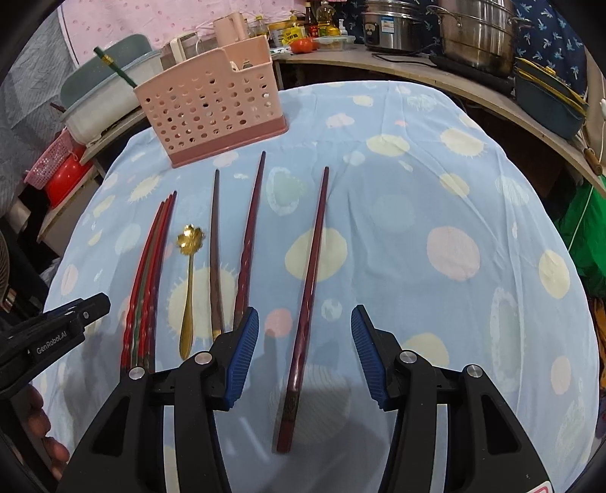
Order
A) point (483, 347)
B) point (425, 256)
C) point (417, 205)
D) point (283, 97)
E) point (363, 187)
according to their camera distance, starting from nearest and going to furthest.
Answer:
1. point (483, 347)
2. point (425, 256)
3. point (417, 205)
4. point (363, 187)
5. point (283, 97)

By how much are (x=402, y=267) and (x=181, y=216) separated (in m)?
0.217

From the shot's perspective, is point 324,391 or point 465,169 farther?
point 465,169

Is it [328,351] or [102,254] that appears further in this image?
[102,254]

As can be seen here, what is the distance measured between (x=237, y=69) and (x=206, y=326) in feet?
1.051

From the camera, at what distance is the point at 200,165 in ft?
0.914

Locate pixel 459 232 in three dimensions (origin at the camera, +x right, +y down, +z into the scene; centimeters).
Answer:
(12.5, -1.8, 15.9)

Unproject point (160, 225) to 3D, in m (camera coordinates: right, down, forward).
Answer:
(-0.157, -0.033, 0.220)

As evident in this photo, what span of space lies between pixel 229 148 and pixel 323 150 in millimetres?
134

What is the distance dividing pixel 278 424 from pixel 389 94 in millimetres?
451

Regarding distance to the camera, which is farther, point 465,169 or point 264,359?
point 465,169

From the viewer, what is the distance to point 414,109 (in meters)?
0.282

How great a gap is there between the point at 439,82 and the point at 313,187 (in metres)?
0.478

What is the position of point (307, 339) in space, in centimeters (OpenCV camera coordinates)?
(0.2, 5.1, 13.6)

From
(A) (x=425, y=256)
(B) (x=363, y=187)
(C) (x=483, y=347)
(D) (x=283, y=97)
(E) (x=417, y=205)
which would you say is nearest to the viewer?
(C) (x=483, y=347)

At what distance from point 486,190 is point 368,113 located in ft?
0.660

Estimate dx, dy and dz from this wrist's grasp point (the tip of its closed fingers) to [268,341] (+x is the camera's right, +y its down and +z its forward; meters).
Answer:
(-0.024, 0.018, 0.011)

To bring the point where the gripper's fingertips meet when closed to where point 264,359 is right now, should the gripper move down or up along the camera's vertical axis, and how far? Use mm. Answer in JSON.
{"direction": "down", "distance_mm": 27}

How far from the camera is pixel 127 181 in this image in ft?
1.033

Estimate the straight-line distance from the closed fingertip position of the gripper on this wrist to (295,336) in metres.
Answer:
0.019

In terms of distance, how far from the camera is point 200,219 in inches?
8.51

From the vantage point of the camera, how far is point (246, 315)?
0.107m

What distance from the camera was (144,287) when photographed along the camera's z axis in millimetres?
175

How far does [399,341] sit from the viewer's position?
0.126m

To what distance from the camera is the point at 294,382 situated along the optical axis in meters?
0.121

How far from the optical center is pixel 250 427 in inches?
4.23

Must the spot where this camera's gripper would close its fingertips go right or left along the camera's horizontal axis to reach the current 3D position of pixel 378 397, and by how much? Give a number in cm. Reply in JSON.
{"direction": "right", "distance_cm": 2.5}
